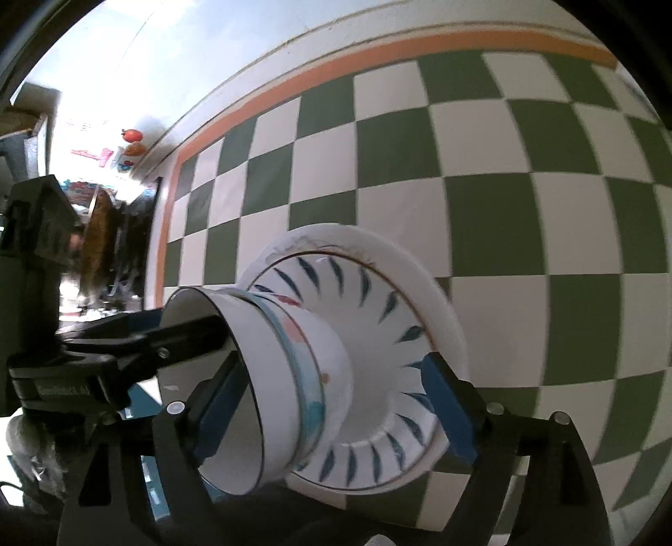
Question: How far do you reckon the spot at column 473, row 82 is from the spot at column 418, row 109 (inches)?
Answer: 2.7 inches

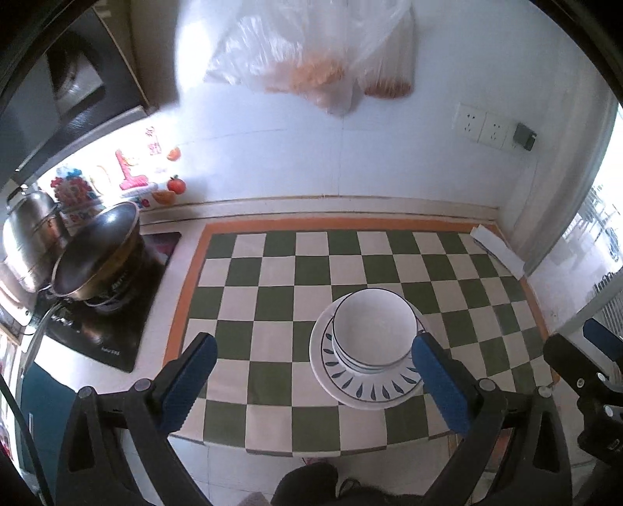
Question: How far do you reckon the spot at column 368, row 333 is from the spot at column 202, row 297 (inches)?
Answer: 13.9 inches

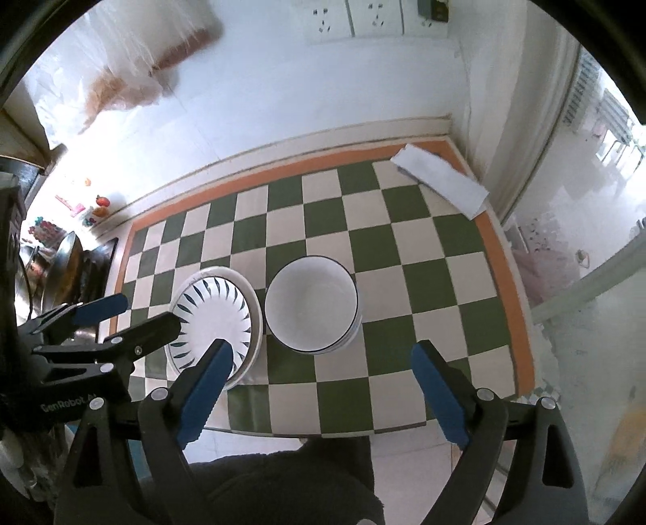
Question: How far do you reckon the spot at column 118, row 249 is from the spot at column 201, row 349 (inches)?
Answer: 20.3 inches

